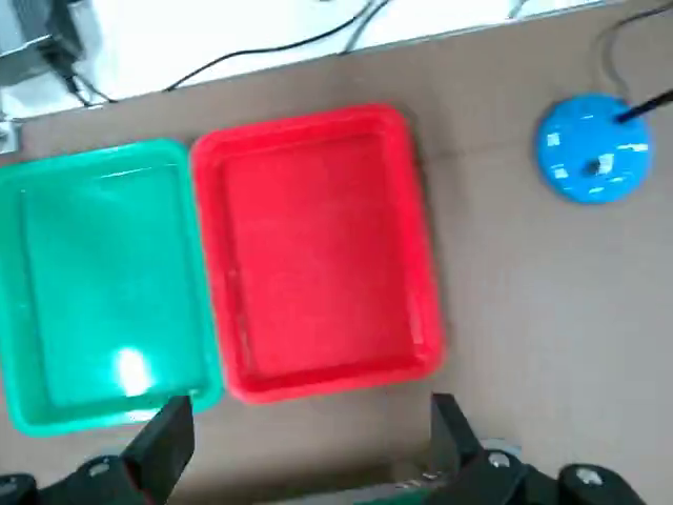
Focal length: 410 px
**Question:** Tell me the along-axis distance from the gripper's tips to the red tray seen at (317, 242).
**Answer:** Estimated 14.4 in.

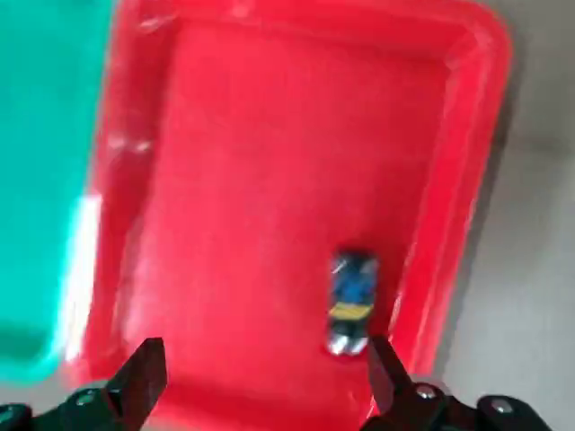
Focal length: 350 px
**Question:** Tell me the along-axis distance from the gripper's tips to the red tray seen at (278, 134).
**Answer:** Estimated 4.7 in.

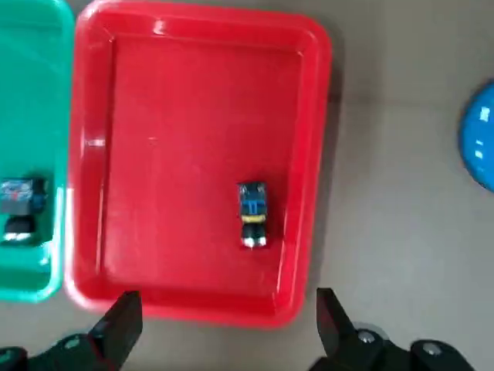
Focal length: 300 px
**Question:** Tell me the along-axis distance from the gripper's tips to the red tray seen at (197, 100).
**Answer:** Estimated 7.8 in.

